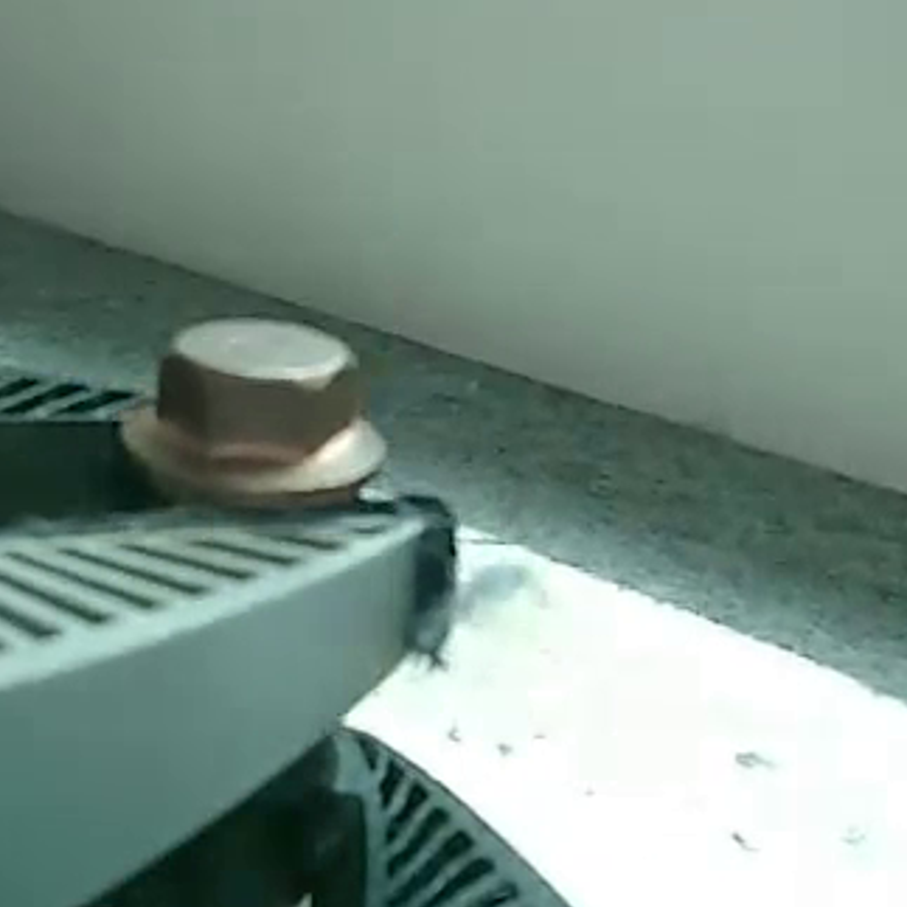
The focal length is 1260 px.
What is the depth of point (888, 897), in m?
0.288
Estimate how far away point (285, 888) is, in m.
0.115
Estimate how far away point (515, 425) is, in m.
0.488
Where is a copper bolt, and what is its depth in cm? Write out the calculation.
Position in the image: (254, 425)
Edge pixels: (133, 414), (360, 414)
Apparent span = 360 − 133 = 227 px
Actual span ≈ 2.0 cm
Depth = focal length × actual span / apparent span = 1260 × 2.0 / 227 = 11.1 cm
